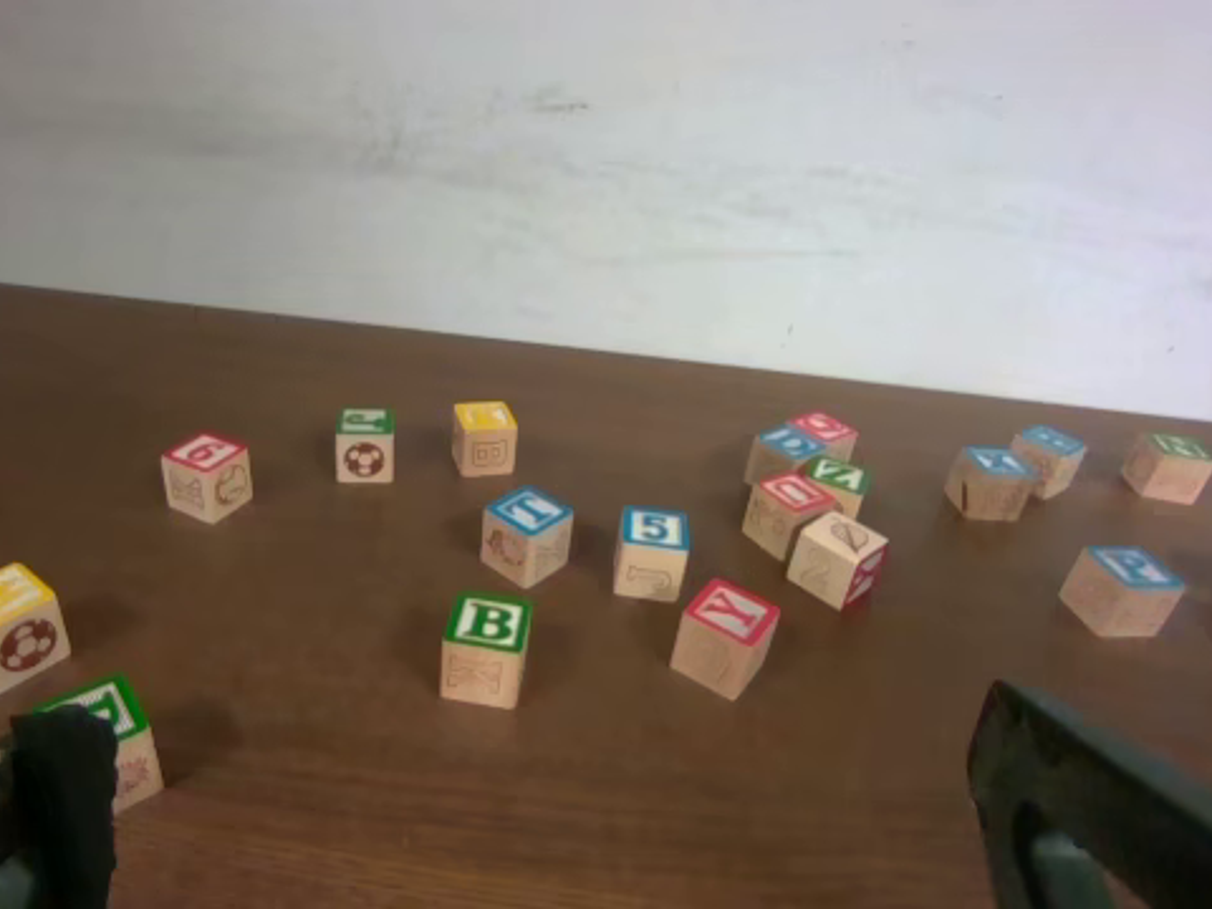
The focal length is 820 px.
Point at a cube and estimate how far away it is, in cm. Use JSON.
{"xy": [3, 617], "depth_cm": 29.8}
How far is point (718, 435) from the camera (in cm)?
52.7
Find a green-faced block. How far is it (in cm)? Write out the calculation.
Location: (486, 617)
Edges: (453, 614), (528, 627)
Size in pixels = √((528 - 453)² + (627 - 614)²) = 76 px
True size ≈ 2.9 cm
Depth = focal length × true size / size in pixels = 820 × 2.9 / 76 = 31.3 cm
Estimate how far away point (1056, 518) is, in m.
0.47
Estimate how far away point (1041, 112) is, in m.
0.51
